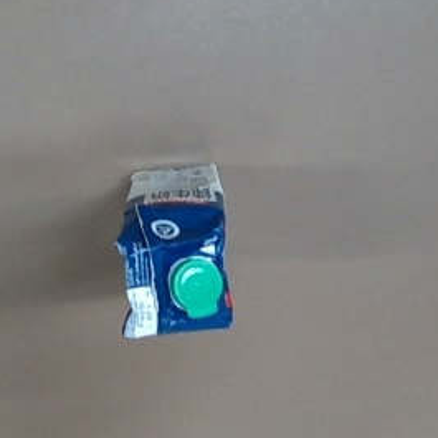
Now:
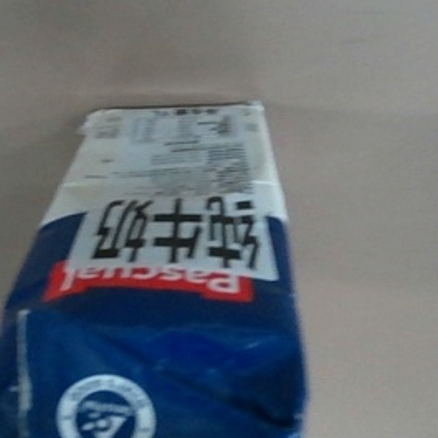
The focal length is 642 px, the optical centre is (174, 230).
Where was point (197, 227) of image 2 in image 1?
[188, 192]
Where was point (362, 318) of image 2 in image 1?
[280, 279]
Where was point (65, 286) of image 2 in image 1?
[145, 203]
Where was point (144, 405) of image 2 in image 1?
[175, 226]
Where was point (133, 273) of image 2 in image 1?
[167, 200]
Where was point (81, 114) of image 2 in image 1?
[129, 174]
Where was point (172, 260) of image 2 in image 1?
[180, 197]
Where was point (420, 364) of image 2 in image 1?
[317, 306]
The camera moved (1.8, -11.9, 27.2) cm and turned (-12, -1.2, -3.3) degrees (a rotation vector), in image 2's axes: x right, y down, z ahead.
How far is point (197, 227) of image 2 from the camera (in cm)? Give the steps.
Match in image 1: (188, 192)
Lens distortion: small
With the camera's turn undone = (188, 192) rotated by (12, 1.2, 3.3) degrees = (208, 55)
Parallax in y = 55 - 227 = -172 px
Pixels from centre = 55 - 230 = -175 px
Depth = (focal length × move down - pixels from centre × move ahead) / parallax = (642 × (-11.9) - (-175) × 27.2) / (-172) = (-7639.8 - (-4760)) / (-172) = -2879.8 / (-172) = 16.7 cm
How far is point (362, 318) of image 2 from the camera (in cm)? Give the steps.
Match in image 1: (280, 279)
Lens distortion: small
With the camera's turn undone = (280, 279) rotated by (12, 1.2, 3.3) degrees = (295, 150)
Parallax in y = 150 - 318 = -168 px
Pixels from centre = 150 - 230 = -80 px
Depth = (focal length × move down - pixels from centre × move ahead) / parallax = (642 × (-11.9) - (-80) × 27.2) / (-168) = (-7639.8 - (-2176)) / (-168) = -5463.8 / (-168) = 32.5 cm
